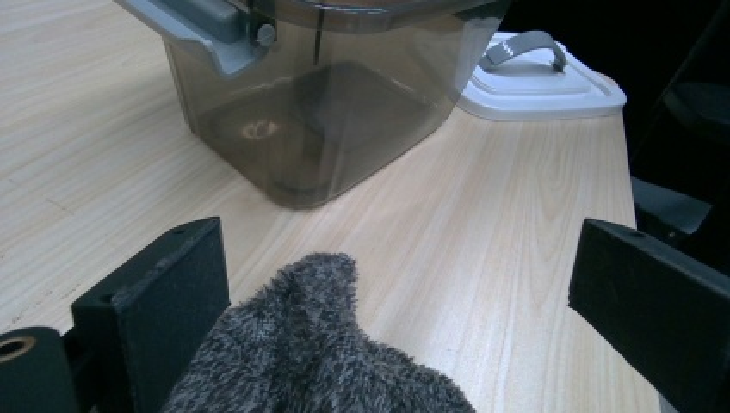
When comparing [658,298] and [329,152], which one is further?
[329,152]

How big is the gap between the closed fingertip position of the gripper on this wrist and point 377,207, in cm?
13.4

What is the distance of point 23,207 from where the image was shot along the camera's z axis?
19.5 centimetres

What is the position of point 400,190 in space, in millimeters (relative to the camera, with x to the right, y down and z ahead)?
(26, -11, 262)

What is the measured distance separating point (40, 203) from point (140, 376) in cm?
19.6

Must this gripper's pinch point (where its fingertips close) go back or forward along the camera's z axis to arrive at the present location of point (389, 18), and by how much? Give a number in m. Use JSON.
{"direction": "forward", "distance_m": 0.035}

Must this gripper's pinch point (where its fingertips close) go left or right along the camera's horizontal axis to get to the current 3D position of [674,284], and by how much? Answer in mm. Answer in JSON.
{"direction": "right", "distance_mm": 41}

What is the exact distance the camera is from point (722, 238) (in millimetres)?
440

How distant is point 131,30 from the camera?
339mm

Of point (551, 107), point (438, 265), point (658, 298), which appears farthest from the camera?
point (551, 107)

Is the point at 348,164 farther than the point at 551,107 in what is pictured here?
No

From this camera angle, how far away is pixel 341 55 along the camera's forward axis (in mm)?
156

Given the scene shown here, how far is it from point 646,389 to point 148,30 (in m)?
0.46

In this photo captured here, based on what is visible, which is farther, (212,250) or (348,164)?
(348,164)

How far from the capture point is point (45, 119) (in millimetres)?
241

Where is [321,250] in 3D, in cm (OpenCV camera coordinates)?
(-2.4, 2.6, 21.4)

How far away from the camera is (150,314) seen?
63mm

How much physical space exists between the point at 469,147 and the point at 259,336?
0.23 meters

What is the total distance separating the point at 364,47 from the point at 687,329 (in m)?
0.15

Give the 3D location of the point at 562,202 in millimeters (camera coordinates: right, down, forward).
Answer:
(156, -3, 291)

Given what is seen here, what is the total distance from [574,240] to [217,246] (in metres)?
0.26

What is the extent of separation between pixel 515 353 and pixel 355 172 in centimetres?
13.9

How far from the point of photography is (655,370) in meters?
0.07

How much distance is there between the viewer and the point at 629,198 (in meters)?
0.31

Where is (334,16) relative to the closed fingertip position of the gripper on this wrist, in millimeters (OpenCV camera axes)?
(-21, -75, 21)

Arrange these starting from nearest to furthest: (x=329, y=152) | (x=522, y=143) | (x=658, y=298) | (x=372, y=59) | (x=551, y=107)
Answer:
(x=658, y=298), (x=372, y=59), (x=329, y=152), (x=522, y=143), (x=551, y=107)

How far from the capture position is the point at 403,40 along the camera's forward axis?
182 millimetres
